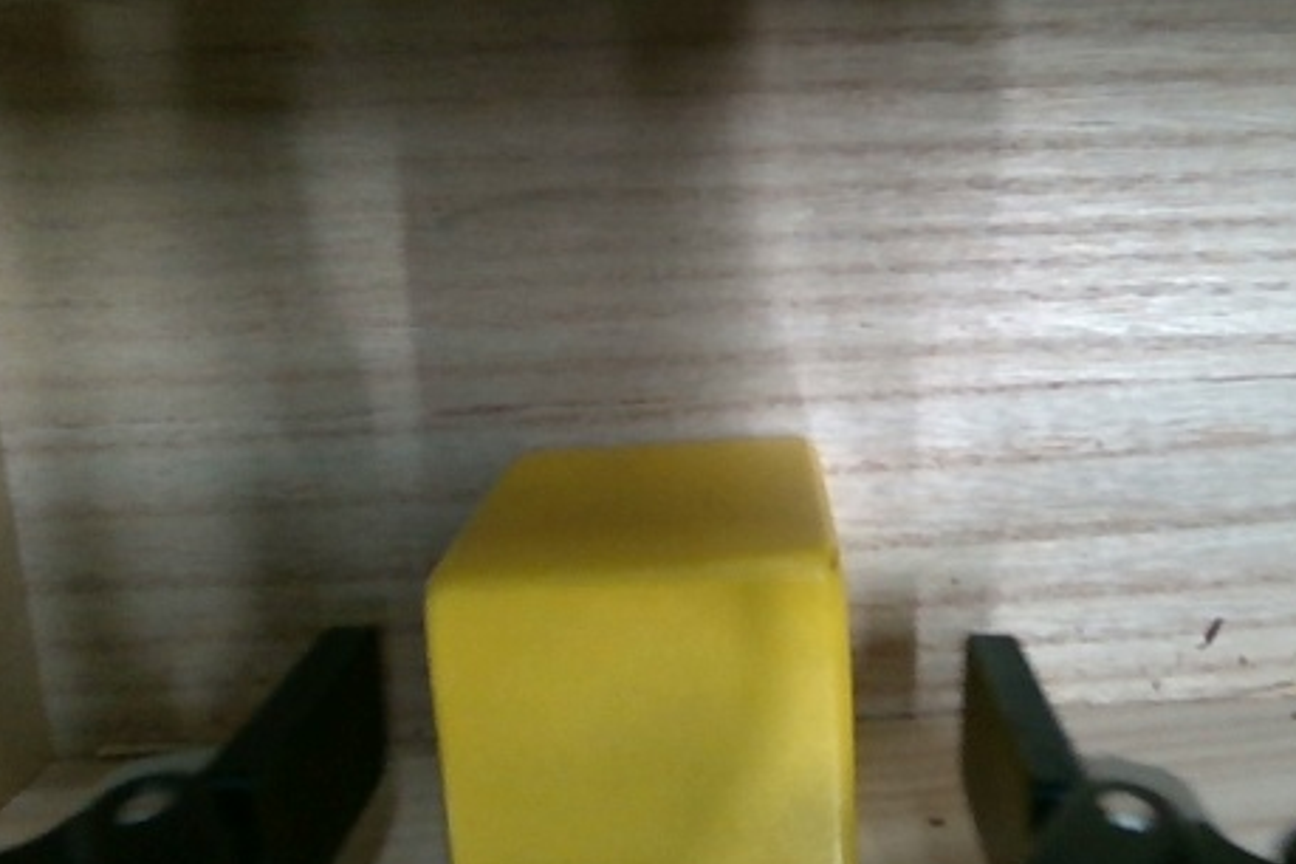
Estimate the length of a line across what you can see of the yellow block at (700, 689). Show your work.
Physical size ~ 4.8 cm
Edges: (435, 706), (849, 681)
Apparent size = sqrt((849 - 435)**2 + (706 - 681)**2) = 415 px
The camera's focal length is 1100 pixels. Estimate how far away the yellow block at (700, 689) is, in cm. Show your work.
Depth = focal length * physical size / apparent size = 1100 * 4.8 / 415 = 12.7 cm
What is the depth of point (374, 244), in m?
0.17
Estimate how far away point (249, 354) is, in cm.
17.0
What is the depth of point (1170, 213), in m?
0.17
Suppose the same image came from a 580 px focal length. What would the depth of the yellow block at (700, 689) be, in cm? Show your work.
Depth = focal length * physical size / apparent size = 580 * 4.8 / 415 = 6.7 cm
